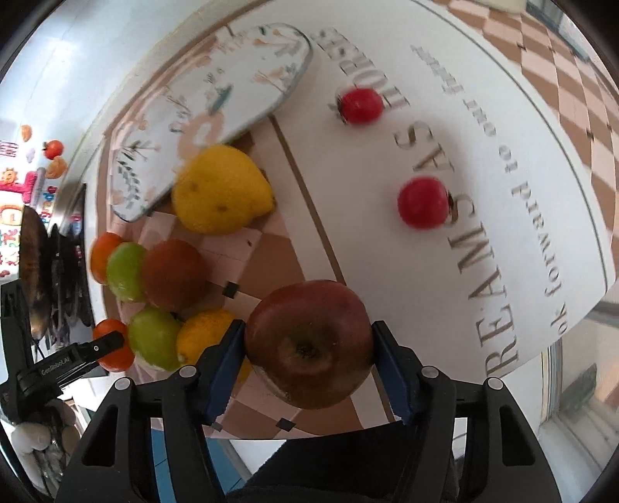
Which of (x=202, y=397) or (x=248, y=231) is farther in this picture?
(x=248, y=231)

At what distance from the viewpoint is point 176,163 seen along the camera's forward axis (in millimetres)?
198

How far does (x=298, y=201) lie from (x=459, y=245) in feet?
0.37

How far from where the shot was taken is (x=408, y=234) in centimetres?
13.9

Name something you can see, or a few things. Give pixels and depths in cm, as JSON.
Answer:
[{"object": "oval plate", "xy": [209, 116], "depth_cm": 18.7}, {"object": "red apple", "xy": [310, 344], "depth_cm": 9.1}]

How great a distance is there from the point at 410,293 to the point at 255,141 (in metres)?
0.17

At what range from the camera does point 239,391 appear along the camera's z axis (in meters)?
0.18

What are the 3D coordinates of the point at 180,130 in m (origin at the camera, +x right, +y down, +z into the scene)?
(-0.138, -0.143, 0.202)

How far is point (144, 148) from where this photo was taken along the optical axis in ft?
0.73

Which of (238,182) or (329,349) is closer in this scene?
(329,349)

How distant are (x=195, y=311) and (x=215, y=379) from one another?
141 mm

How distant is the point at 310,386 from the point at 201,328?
0.08 m

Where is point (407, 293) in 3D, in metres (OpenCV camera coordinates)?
(0.062, 0.019, 0.138)

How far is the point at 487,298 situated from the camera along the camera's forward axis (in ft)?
0.39

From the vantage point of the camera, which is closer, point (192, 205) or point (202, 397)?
point (202, 397)

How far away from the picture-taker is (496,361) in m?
0.11

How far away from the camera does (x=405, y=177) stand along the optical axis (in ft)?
0.46

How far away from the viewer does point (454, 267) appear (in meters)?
0.13
